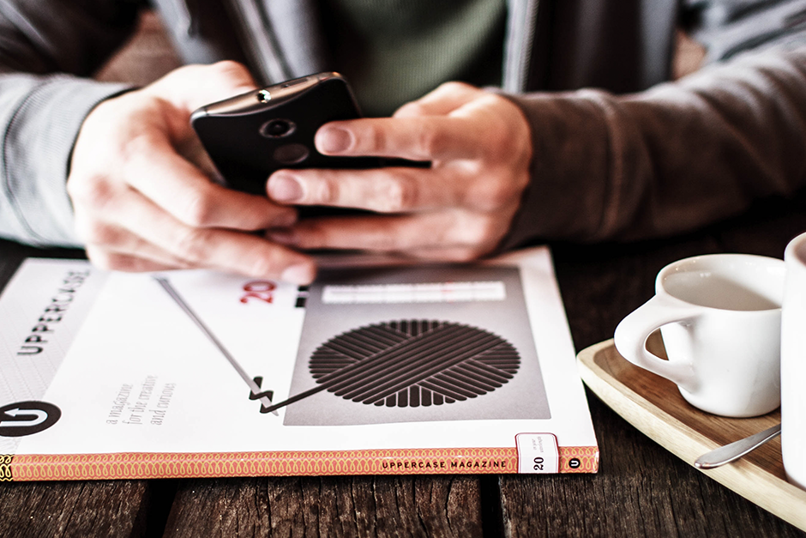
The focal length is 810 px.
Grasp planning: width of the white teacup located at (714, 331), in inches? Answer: 2.4 in.
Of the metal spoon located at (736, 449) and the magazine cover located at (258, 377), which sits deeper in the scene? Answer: The magazine cover.
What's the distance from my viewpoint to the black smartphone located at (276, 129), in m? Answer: 0.366 m.
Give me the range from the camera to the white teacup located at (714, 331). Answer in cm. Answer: 28.1 cm.
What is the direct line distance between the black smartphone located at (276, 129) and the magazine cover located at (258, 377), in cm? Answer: 11.0 cm.
